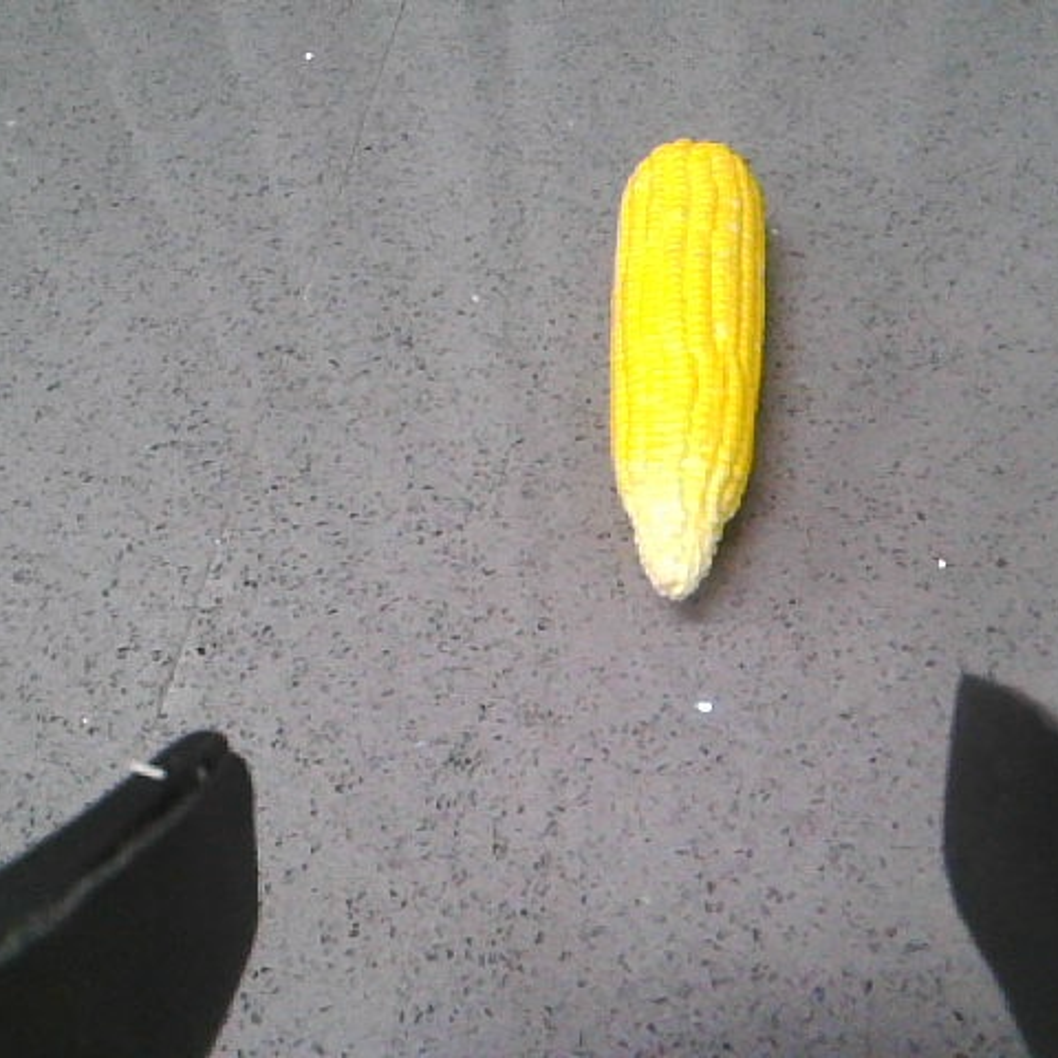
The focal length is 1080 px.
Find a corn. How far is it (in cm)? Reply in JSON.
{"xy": [688, 285], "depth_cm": 33.7}
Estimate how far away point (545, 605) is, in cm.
31.8
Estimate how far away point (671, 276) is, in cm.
34.1
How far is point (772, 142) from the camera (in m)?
0.461
